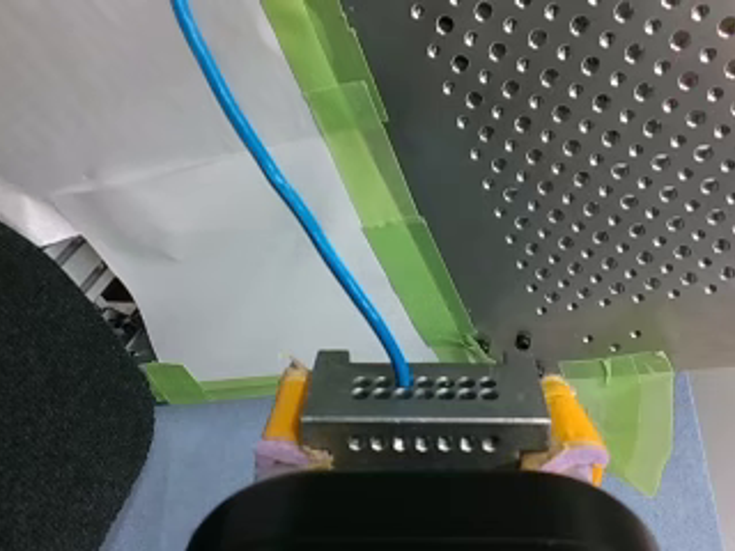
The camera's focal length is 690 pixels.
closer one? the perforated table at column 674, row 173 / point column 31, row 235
The perforated table at column 674, row 173.

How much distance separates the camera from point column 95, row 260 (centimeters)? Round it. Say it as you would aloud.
Sixty-one centimetres.

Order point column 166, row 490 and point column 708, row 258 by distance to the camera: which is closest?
Point column 708, row 258.

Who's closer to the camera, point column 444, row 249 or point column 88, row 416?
Point column 444, row 249.

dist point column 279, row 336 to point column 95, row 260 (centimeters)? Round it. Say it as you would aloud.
Eighteen centimetres.

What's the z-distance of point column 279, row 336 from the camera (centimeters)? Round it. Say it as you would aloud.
Fifty-five centimetres.

